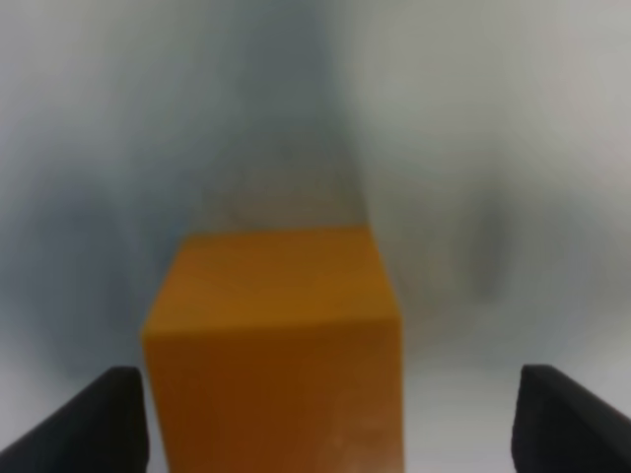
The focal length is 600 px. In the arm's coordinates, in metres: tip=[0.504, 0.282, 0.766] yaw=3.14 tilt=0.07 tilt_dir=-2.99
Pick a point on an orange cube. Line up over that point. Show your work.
Orange cube: at (277, 345)
Spot straight below the gripper: (337, 385)
Offset right in the picture ≈ -0.012 m
Offset up in the picture ≈ 0.020 m
Picture right, in the arm's axes = (cos(yaw), sin(yaw)) = (cos(3.14), sin(3.14)) = (-1.000, 0.002)
Picture up, in the arm's axes = (-sin(yaw), cos(yaw)) = (-0.002, -1.000)
Move = offset right × picture right + offset up × picture up = -0.012 × (-1.000, 0.002) + 0.020 × (-0.002, -1.000) = (0.012, -0.020) m
Goal = tip + move = (0.504, 0.282) + (0.012, -0.020) = (0.516, 0.262) m
Length of the move = √(0.012² + (-0.020)²) = 0.023 m
Lined up to begin with (within 0.02 m)? 0.023 ≥ 0.02, so no
